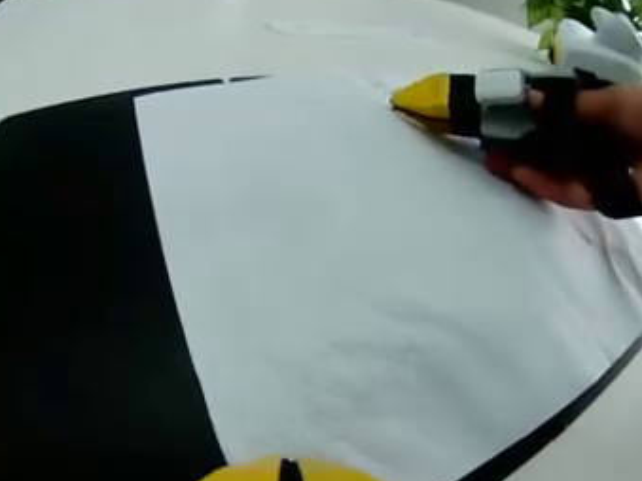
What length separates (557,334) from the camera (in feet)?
0.570

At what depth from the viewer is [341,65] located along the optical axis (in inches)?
14.79

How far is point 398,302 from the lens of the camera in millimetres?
170

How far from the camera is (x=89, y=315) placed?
0.454 feet

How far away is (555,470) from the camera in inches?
5.14

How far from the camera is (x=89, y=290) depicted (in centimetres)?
14.6

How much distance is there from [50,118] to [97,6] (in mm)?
390

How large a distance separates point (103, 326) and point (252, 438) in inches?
2.87

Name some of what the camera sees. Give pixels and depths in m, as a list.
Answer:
- blank page [375, 279]: 0.177 m

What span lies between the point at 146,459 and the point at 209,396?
0.104 ft

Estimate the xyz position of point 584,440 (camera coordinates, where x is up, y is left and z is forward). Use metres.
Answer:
(-0.090, -0.129, 0.143)

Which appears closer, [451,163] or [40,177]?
[40,177]

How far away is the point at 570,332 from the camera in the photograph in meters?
0.176

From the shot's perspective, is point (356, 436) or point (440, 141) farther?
point (440, 141)

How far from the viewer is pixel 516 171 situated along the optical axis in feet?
0.788

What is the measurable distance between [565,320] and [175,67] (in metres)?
0.346

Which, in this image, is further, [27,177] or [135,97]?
[135,97]

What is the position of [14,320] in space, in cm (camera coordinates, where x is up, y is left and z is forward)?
(-3.1, 12.6, 12.7)
